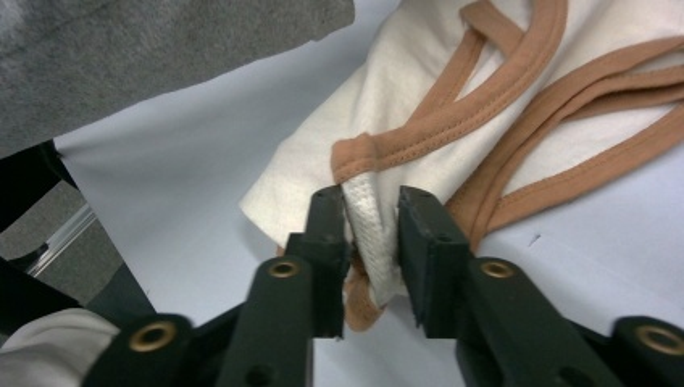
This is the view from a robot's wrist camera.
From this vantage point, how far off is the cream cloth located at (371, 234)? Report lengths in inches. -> 3.8 inches
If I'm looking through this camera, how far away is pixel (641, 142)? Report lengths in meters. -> 0.126 meters
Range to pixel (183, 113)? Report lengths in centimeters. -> 22.6 centimeters
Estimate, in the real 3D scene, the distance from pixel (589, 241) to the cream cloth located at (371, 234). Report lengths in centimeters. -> 7.9 centimeters
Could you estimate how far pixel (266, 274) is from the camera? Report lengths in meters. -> 0.067 meters
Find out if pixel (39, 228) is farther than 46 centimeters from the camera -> Yep
